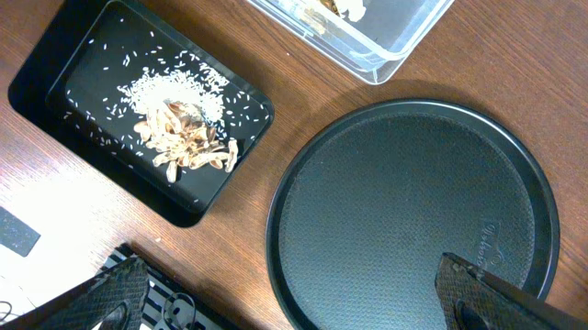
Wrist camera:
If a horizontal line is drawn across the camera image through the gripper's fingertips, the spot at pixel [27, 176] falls above it.
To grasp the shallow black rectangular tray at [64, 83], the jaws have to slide left.
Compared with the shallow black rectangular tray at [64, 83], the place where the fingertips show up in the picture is lower.
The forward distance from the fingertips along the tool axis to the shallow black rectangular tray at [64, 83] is 12.4 in.
